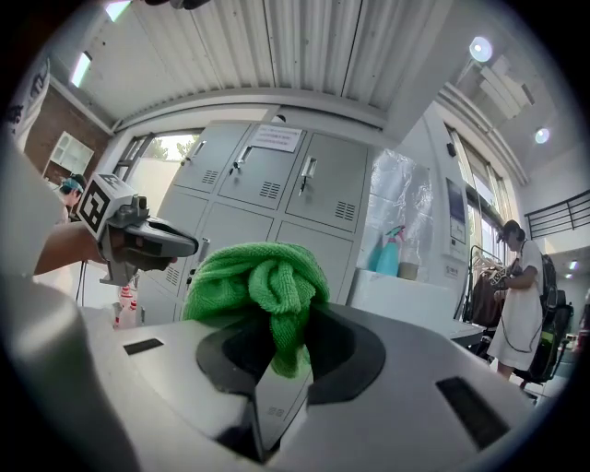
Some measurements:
* **front-most of the spot at 377,216, the spot at 337,252:** spot at 337,252
* **lockers (x, y):** 277,198
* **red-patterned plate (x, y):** Red-patterned plate not found.
* **blue spray bottle position in the image:** 389,252
